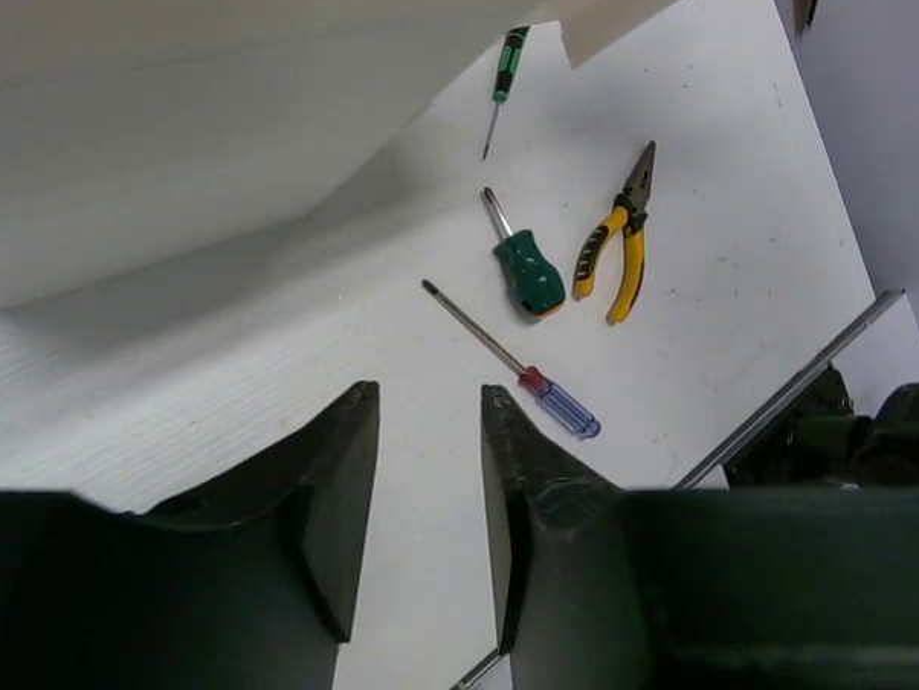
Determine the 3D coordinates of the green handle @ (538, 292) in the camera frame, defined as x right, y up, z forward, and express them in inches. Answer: (2.4, 1.0, 16.0)
